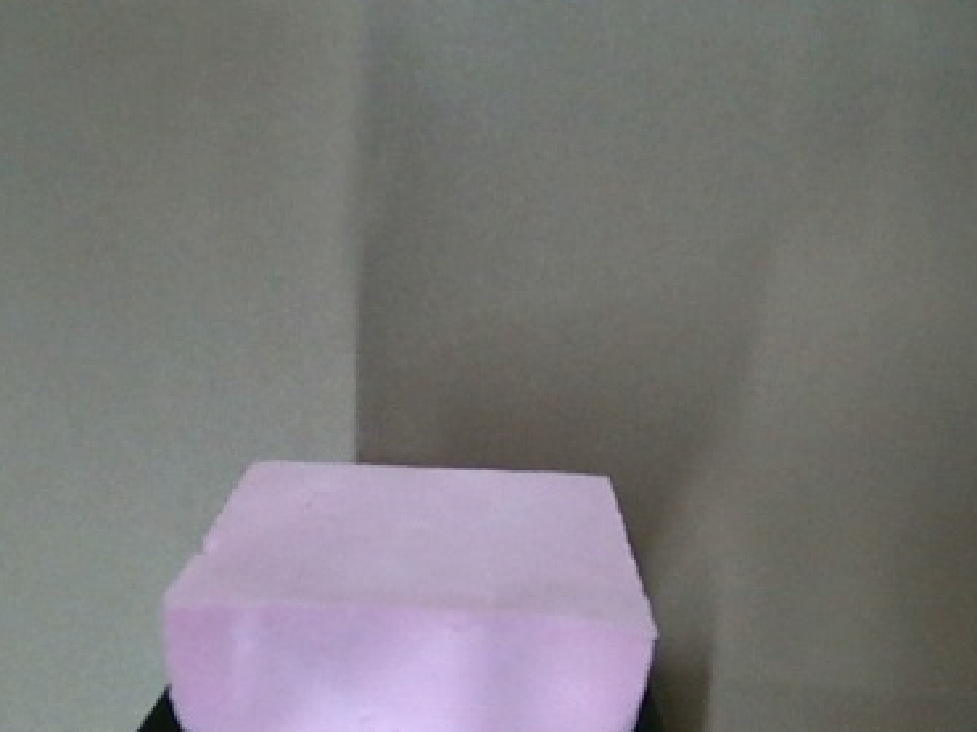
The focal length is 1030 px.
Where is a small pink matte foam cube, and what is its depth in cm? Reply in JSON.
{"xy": [407, 648], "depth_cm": 12.7}
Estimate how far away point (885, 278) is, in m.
0.209
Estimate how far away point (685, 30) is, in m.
0.204
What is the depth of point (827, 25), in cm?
20.2
